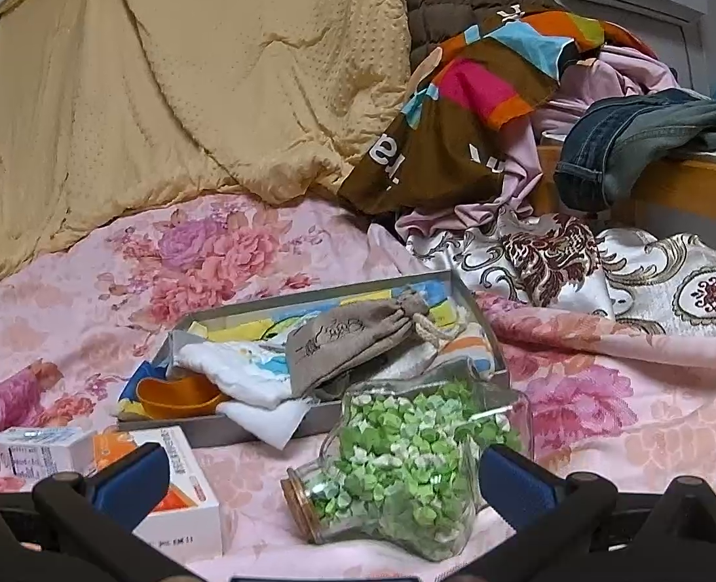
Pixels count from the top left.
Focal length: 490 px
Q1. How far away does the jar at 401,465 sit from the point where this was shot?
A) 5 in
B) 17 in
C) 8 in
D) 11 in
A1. D)

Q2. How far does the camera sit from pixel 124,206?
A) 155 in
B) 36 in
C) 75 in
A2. B)

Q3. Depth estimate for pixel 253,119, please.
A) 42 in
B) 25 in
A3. A)

